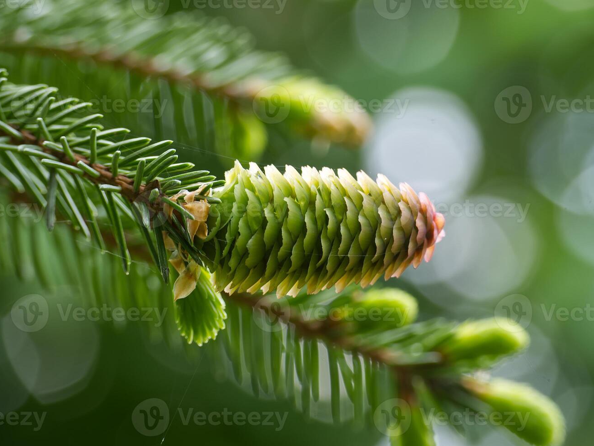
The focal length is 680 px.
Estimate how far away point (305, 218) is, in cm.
13.3
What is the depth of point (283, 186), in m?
0.137
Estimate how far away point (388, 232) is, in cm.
13.5
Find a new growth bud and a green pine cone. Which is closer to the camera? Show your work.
New growth bud: pixel (484, 342), depth ~ 18.6 cm
Green pine cone: pixel (315, 229), depth ~ 13.3 cm
Compare the depths: 13.3 < 18.6
Closer to the camera: green pine cone
